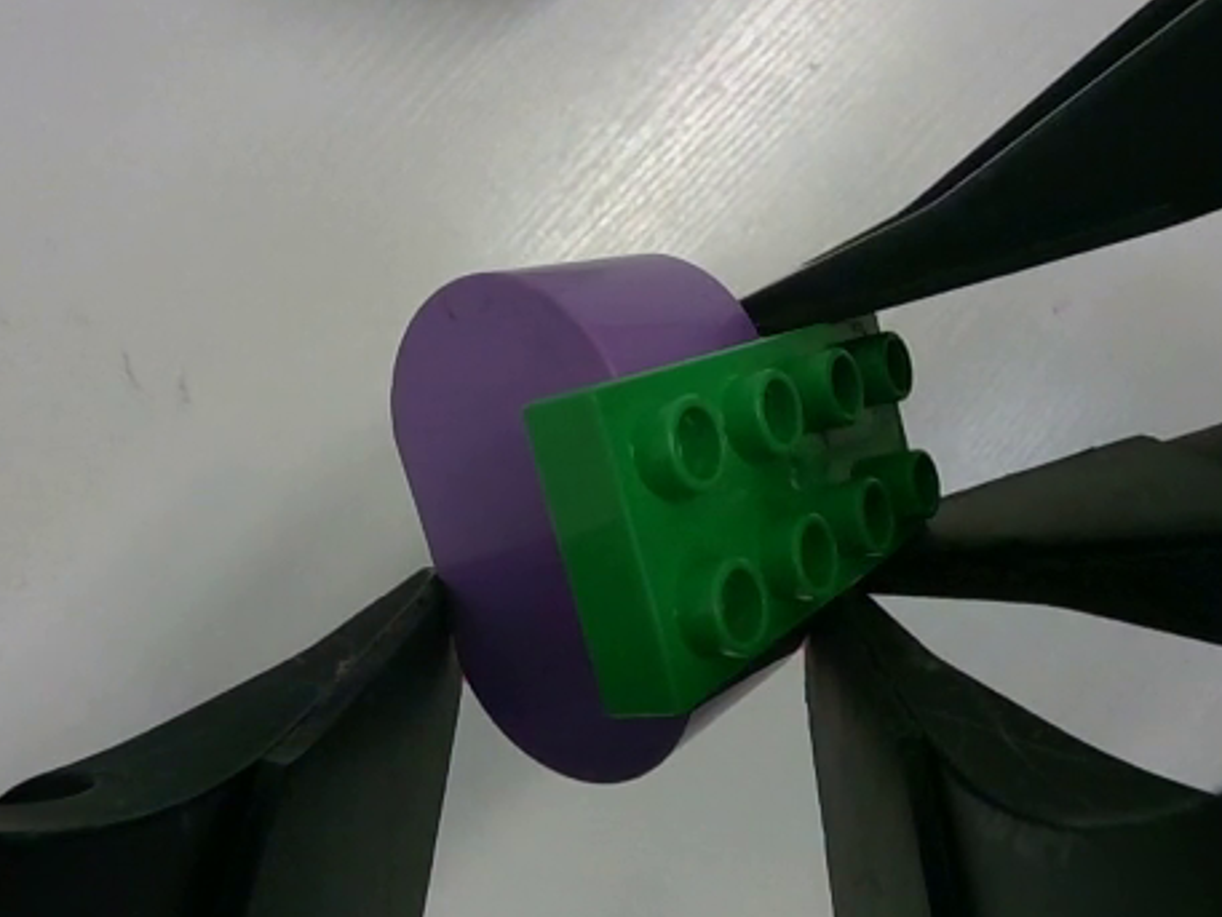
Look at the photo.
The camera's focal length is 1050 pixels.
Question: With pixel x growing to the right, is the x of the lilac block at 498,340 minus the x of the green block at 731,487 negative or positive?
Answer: negative

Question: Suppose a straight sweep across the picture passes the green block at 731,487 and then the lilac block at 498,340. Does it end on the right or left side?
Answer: left

